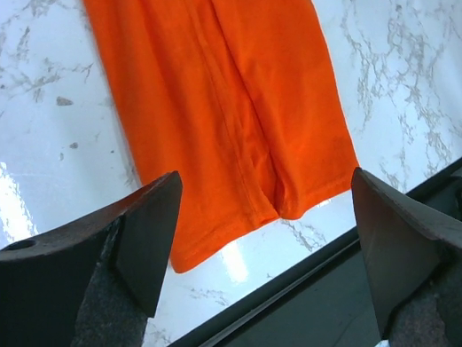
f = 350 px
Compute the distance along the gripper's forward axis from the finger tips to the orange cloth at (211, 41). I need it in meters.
0.179 m

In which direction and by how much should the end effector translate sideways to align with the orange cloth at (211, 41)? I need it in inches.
Left: 1.9 in

